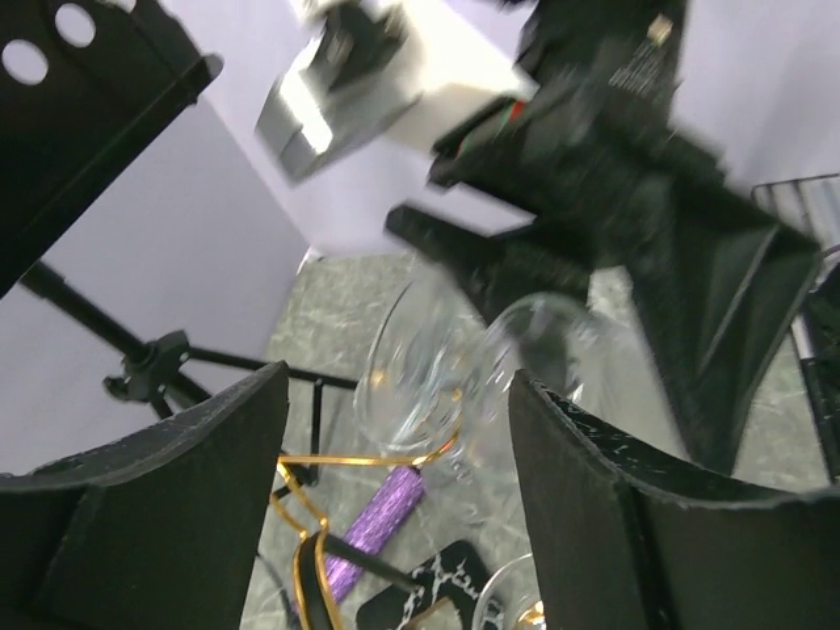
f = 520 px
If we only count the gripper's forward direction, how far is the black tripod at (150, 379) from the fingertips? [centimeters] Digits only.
14.0
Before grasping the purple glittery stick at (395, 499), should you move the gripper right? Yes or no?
No.
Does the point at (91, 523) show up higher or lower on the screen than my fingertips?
Lower.
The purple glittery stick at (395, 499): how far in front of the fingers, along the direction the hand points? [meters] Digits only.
0.120
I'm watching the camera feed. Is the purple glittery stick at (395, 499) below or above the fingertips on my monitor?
Below.
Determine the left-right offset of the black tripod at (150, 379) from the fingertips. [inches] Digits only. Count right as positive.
-8.4
